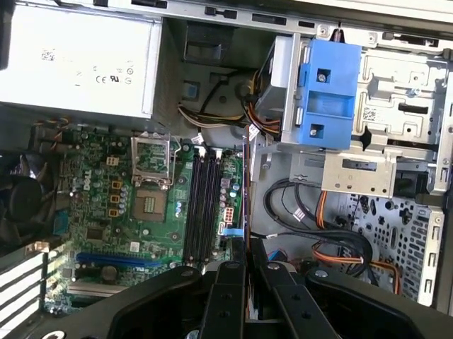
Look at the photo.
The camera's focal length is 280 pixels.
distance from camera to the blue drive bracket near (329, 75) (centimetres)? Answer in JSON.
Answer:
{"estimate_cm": 21.8}
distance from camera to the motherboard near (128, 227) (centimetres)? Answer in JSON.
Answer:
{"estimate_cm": 36.7}
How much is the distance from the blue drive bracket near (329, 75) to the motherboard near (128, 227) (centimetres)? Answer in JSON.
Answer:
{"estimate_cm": 29.7}
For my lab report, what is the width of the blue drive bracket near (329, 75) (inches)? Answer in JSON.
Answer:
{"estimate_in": 1.7}
